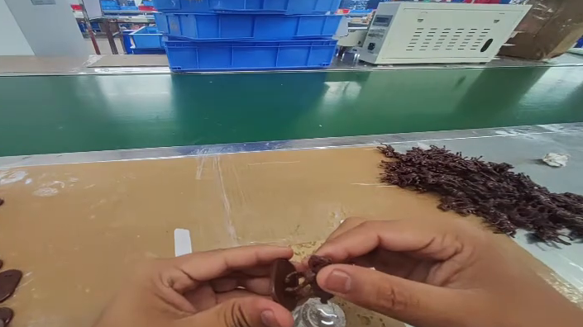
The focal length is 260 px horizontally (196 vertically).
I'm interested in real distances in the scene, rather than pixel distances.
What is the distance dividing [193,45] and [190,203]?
770 millimetres

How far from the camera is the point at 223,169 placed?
14.13 inches

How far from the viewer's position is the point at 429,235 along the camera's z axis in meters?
0.141

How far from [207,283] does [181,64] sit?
2.987 feet

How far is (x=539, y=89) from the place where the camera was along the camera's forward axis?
1845 mm

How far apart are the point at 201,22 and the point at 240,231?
792 millimetres

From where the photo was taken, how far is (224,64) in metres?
0.866

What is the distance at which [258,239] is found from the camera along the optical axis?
264mm

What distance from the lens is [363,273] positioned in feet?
0.417

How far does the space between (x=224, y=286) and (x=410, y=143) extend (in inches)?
18.19

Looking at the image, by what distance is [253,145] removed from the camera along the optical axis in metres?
0.433

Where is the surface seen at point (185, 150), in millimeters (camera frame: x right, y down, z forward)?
(-172, -29, 391)

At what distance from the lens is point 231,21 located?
0.750 meters

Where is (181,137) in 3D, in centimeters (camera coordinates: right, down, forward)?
(-48.8, -15.6, 107.1)

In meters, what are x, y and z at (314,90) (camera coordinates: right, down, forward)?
(0.080, -0.391, 1.101)

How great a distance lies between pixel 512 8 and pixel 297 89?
87.9cm

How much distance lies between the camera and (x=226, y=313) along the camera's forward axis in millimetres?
125
